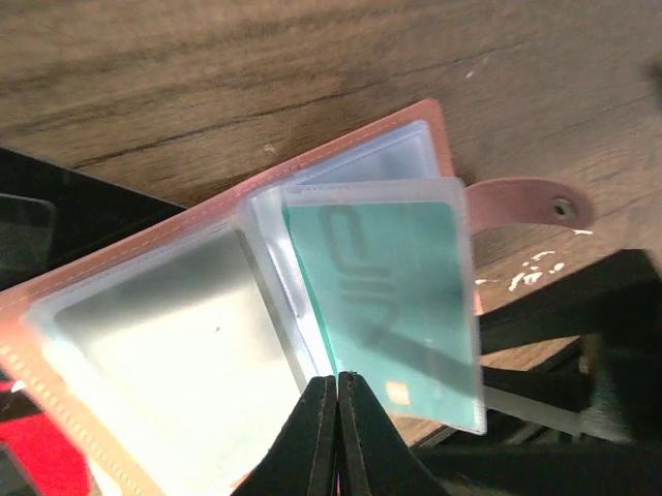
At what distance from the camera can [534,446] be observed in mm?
86

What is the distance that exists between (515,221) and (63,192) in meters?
0.162

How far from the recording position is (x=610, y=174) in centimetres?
21.3

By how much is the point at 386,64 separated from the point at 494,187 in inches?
2.75

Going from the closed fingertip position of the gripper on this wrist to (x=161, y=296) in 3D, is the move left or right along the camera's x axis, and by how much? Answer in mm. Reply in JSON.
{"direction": "left", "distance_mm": 49}

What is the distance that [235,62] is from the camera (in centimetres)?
11.6

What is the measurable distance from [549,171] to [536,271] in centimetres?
5.3

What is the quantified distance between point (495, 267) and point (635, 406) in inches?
3.22

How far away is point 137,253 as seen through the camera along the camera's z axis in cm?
11.2

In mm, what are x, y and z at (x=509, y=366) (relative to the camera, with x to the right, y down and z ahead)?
(98, 65, 227)

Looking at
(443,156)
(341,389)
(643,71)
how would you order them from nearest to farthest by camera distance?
(341,389)
(443,156)
(643,71)

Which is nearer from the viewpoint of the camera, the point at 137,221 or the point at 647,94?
the point at 137,221

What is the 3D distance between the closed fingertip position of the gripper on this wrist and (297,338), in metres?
0.048

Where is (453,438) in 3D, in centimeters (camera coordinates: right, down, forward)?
(6.7, 10.6, 22.8)

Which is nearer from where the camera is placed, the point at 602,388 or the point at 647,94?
the point at 602,388

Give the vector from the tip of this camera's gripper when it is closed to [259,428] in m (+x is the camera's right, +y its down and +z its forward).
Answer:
(-0.028, 0.028, 0.049)

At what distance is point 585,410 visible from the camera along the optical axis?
133 mm

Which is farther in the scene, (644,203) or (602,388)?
(644,203)

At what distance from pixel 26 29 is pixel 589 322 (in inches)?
6.49

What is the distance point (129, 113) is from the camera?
0.108m

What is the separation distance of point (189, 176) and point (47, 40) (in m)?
0.045

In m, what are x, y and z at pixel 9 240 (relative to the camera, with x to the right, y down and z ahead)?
(-0.085, -0.003, 0.104)

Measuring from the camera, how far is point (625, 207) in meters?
0.229

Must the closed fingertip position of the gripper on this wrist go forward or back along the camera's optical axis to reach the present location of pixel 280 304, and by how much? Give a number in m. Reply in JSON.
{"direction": "forward", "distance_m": 0.039}

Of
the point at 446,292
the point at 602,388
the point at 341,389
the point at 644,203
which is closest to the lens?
the point at 341,389

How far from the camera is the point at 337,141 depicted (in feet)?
0.448

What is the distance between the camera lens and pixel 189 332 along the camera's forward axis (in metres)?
0.119
